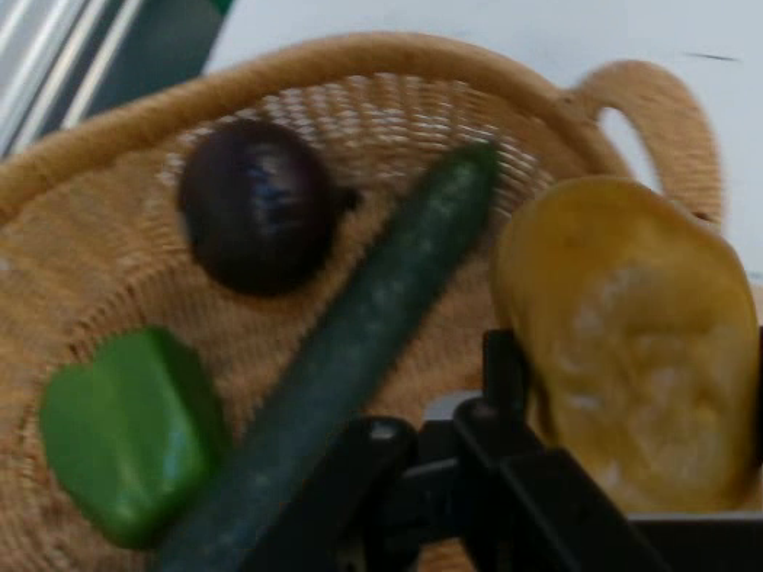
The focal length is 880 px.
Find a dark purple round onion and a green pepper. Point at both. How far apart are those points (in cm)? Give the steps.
Dark purple round onion: at (259, 208), depth: about 37.7 cm
Green pepper: at (128, 434), depth: about 35.6 cm
Offset across the image: about 10.3 cm
Depth offset = 37.7 - 35.6 = 2.1 cm
Total distance = sqrt(offset across the image^2 + depth offset^2) = sqrt(10.3^2 + 2.1^2) = 10.5 cm
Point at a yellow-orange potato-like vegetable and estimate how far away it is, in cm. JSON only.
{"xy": [640, 340], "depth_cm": 15.9}
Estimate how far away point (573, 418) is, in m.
0.157
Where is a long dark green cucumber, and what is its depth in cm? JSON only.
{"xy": [364, 354], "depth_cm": 36.5}
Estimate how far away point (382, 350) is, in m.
0.372
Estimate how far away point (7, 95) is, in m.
0.487
